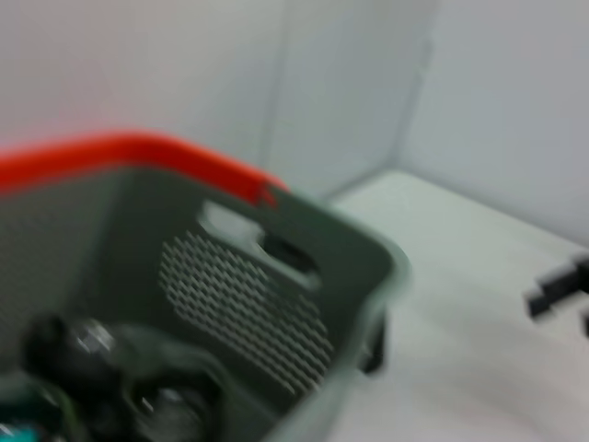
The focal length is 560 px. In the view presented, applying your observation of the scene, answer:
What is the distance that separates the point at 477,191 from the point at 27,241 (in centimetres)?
69.0

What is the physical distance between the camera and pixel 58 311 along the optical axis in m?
0.448

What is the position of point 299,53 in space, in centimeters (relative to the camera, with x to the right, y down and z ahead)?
(1.2, -17.8, 58.5)

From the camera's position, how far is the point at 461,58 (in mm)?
828

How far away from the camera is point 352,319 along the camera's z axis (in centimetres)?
38.0

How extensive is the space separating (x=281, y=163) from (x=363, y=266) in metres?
0.313

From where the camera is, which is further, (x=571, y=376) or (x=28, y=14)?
(x=571, y=376)

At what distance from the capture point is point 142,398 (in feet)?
1.363

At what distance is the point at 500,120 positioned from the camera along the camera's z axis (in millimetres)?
830

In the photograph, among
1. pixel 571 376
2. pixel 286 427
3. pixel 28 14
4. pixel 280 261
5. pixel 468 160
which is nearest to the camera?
pixel 286 427

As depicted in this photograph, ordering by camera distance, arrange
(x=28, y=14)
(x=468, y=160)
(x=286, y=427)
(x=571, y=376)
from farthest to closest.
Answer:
(x=468, y=160), (x=571, y=376), (x=28, y=14), (x=286, y=427)

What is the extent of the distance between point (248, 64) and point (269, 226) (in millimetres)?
194

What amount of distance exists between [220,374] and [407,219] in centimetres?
43.6

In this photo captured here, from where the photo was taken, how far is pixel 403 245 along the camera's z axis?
721 millimetres

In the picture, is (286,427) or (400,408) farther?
(400,408)

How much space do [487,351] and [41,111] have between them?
459mm

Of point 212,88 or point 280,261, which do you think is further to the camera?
point 212,88

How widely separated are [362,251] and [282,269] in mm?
73

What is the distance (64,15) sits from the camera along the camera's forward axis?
1.177 feet

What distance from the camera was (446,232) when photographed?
0.771m

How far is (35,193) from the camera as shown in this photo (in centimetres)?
38.4

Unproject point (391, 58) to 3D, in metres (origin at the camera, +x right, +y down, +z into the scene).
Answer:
(0.140, -0.226, 0.764)

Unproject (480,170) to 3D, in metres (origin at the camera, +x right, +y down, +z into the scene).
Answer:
(0.298, -0.084, 0.873)
